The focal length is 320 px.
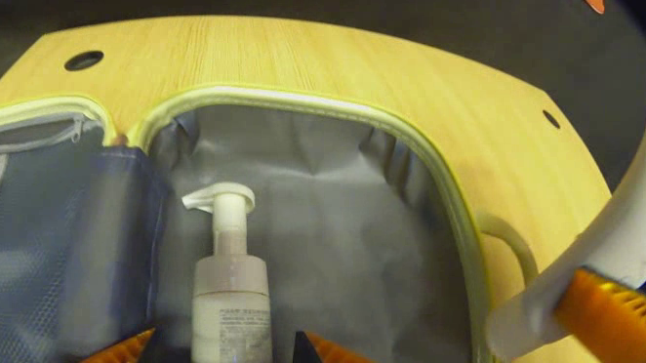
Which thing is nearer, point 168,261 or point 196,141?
point 168,261

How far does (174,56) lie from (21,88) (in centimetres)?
21.8

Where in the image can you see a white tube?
[640, 217]

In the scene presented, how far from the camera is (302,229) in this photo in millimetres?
225

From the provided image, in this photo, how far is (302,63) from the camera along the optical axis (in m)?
0.392

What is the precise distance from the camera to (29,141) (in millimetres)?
169

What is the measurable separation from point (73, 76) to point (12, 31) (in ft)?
0.854

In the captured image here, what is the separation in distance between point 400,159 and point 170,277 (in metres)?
0.199

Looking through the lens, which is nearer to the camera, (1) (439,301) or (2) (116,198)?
(2) (116,198)

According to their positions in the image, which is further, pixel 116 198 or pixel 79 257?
pixel 116 198

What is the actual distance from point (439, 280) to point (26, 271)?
28.3 cm

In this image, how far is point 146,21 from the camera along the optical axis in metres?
0.386

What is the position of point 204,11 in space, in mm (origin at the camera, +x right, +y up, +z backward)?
(-158, 312, -401)

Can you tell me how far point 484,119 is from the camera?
0.443 metres

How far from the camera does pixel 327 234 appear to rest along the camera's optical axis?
0.747ft

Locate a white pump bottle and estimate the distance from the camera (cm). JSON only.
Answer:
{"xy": [231, 343], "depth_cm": 12.0}

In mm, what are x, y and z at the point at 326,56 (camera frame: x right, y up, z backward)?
(16, 202, -417)

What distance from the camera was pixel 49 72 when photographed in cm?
27.7

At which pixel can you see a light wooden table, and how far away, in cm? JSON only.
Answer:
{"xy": [347, 65], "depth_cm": 41.6}

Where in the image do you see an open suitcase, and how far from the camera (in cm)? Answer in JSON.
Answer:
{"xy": [289, 178], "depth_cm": 25.5}

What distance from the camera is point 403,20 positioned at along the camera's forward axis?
0.458m
